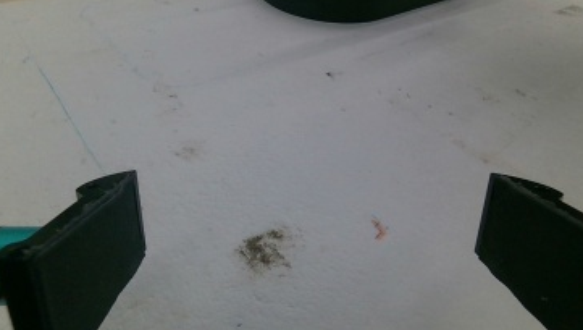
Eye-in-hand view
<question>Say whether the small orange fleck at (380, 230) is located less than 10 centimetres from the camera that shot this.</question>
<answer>No.</answer>
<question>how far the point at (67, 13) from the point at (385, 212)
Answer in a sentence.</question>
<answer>The point at (67, 13) and the point at (385, 212) are 31.5 centimetres apart.</answer>
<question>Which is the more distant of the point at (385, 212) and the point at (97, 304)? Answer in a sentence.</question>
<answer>Checking the point at (385, 212) against the point at (97, 304), the farther from the camera turns out to be the point at (385, 212).</answer>
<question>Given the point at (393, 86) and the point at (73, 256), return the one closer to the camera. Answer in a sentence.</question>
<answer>Out of the point at (393, 86) and the point at (73, 256), closest to the camera is the point at (73, 256).</answer>
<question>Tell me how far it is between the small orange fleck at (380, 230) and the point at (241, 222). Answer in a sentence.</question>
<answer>The estimated distance from the point at (241, 222) to the small orange fleck at (380, 230) is 6.6 centimetres.</answer>
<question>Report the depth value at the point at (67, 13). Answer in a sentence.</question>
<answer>From where the picture was taken, the point at (67, 13) is about 29.8 centimetres away.</answer>
